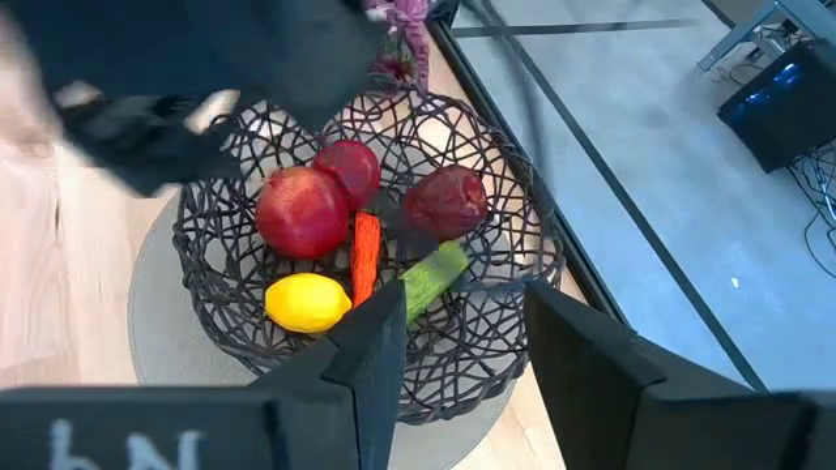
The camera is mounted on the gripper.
Q1. is the carrot at (366, 255) more right than the gripper fingers
A1. Nope.

Q2. How big is the sideways gap from the hand to the lemon at (307, 300), and which way (cm)?
A2. 10.3 left

Q3. How far forward until the jaws are level with the darker red fruit at (444, 197) (cm)? Leave out the unit.
A3. 29.0

Q4. how far is the lemon at (307, 300) in front of gripper along the direction its pointing
Report lengths in cm. Leave out the unit.
A4. 21.1

Q5. What's the spacing between the jaw tips and the green cucumber at (431, 277) (cm)? Leave out the unit.
A5. 28.5

